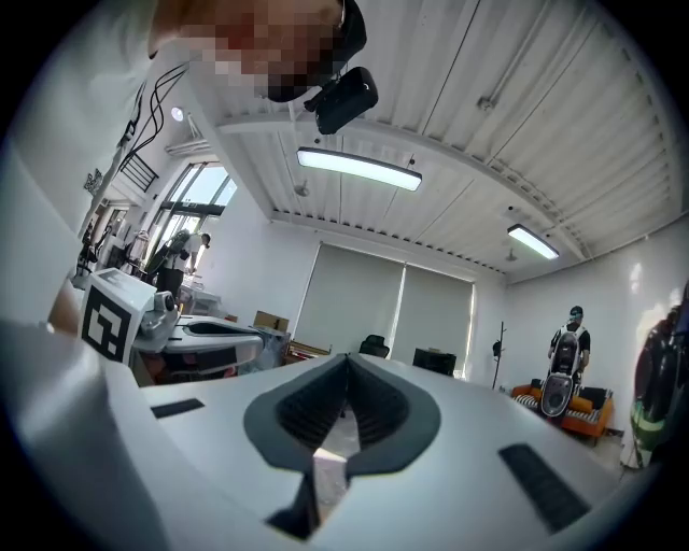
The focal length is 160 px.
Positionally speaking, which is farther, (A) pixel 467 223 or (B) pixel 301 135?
(A) pixel 467 223

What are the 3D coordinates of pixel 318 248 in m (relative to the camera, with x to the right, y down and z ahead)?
(-0.582, -0.530, 3.167)

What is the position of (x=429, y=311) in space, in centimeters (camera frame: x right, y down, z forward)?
(165.4, 74.8, 307.2)

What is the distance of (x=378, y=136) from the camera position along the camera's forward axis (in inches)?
45.03

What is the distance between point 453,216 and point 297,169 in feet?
7.599

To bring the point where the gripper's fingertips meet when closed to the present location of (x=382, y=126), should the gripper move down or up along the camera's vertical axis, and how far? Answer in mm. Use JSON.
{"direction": "up", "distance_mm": 1404}

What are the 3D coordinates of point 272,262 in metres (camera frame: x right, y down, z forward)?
(-1.460, -0.250, 3.019)

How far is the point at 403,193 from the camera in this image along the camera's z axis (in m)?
1.961

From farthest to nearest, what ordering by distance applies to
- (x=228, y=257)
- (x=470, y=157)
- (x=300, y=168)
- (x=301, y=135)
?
1. (x=228, y=257)
2. (x=300, y=168)
3. (x=301, y=135)
4. (x=470, y=157)

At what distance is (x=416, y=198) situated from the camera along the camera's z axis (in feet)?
6.517

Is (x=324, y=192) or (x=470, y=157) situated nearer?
(x=470, y=157)

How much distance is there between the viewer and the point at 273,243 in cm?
310.6

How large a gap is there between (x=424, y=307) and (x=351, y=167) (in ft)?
9.313

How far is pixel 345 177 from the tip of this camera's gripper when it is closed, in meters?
2.266

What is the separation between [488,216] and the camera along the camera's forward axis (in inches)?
71.25

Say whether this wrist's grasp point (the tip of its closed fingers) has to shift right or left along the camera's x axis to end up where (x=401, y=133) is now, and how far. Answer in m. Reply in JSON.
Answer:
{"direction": "right", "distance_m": 0.482}

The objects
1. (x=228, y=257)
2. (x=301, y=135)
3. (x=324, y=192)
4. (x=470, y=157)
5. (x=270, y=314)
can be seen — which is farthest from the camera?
(x=228, y=257)

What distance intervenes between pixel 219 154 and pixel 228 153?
0.448ft

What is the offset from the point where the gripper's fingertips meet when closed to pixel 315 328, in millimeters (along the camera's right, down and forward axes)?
(-568, 932, 2754)

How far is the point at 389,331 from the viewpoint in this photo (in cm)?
294.6

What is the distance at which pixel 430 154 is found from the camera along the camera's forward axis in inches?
46.02

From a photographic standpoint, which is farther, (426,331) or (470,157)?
(426,331)

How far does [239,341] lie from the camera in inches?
5.98

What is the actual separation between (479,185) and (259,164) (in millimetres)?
2873

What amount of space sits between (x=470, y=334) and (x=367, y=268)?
8.866 feet

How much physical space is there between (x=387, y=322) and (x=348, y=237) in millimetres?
1796

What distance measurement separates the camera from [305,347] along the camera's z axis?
246.5cm
